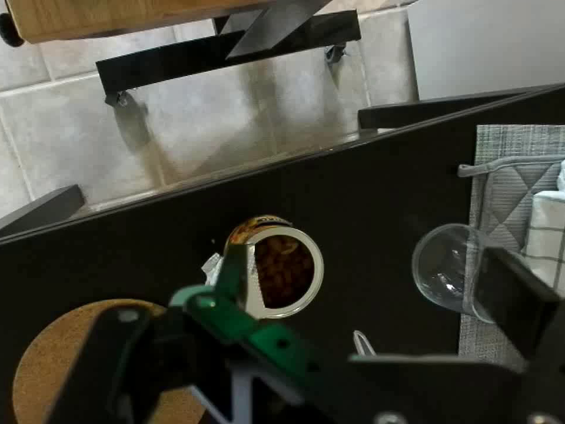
Could you estimate how far the surface at 180,136 is from the camera (inches)? Answer in a sentence.
Answer: It's 42.9in away.
Say how far the surface at 149,229 is from the surface at 511,329. (in inches) Tell me briefly.
Answer: Best guess: 13.0in.
Compute the norm of the vector from the surface at 180,136 to the surface at 336,191. (in inches) Tell me briefly.
Answer: Just about 29.0in.
Between the surface at 511,329 and the surface at 149,229, which is nearer the lens? Answer in a sentence.
Answer: That's the surface at 511,329.
Identify whichever of the surface at 425,355 and the surface at 55,188 lies farther from the camera. Answer in a sentence.
Answer: The surface at 55,188 is farther.
The surface at 389,272 is how far from the camera (inches)? Answer in a sentence.
Answer: It's 18.8in away.
How far is the surface at 389,272 to the surface at 55,188 (inches)? Answer in a sentence.
Answer: The distance is about 34.6in.
